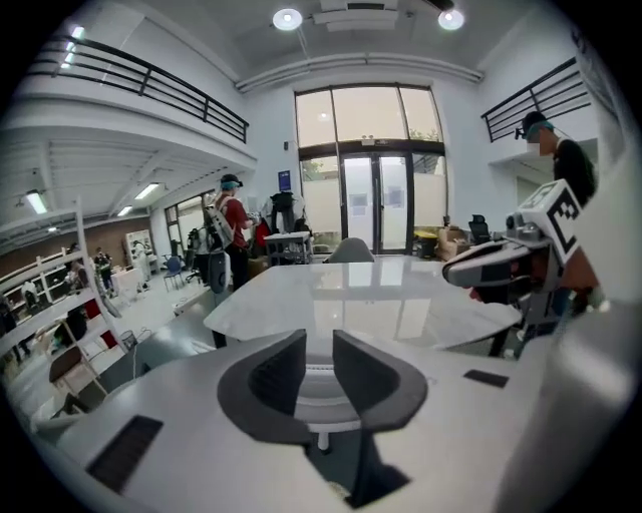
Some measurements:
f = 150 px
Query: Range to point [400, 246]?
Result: That's 3.514 meters.
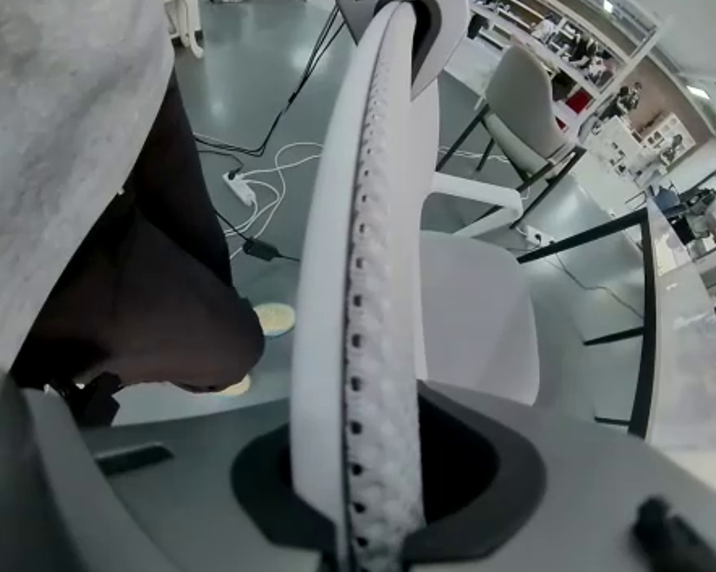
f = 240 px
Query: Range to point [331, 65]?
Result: That's 1.495 meters.
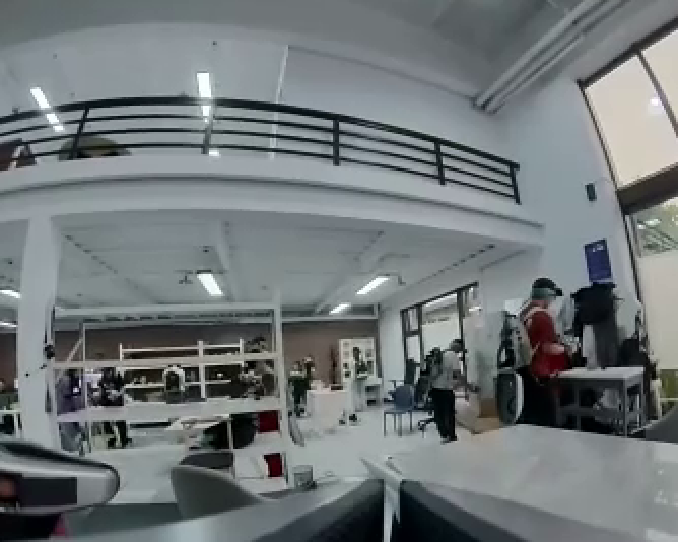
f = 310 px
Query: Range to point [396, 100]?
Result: That's 3.957 meters.
